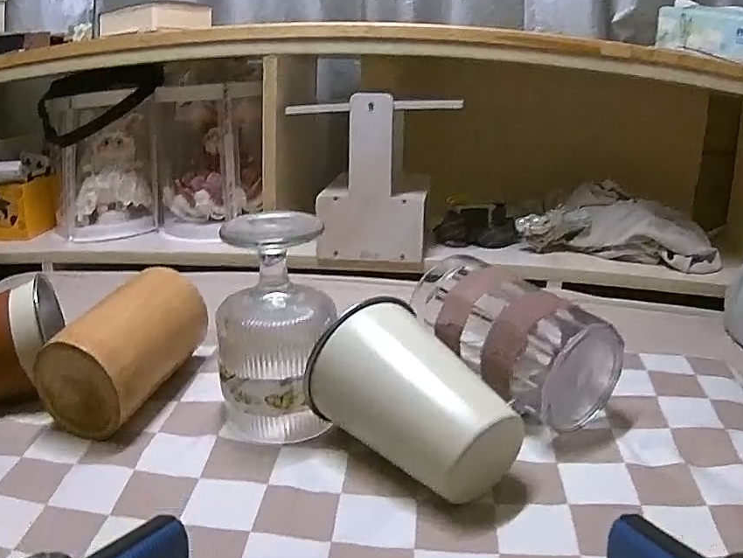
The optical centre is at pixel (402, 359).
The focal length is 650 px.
With axes x right, y forward, z up, give the vector in centimeters that goes from the camera to the wooden cylinder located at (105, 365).
Answer:
(-16.9, 34.0, -0.5)
How is the cup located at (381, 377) positioned relative to the camera? Give its x, y, z in centimeters, where the axes are x right, y forward, z up.
Answer:
(-1.2, 33.1, -1.0)
